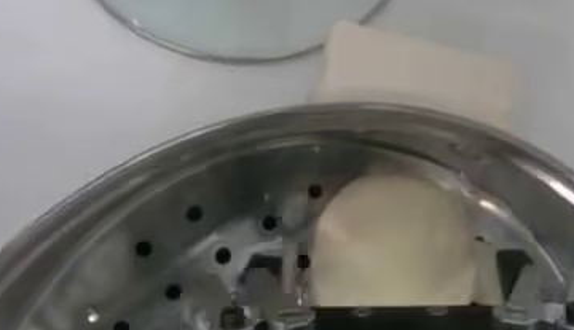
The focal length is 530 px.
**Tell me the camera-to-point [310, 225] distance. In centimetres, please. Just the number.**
24.7

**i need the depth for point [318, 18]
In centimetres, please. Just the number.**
39.7

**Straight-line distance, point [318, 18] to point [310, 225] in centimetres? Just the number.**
20.6

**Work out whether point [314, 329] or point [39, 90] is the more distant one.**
point [39, 90]

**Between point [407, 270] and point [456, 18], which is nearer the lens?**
point [407, 270]

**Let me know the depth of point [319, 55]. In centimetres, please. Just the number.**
39.5

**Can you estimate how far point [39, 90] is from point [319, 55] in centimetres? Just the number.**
19.6

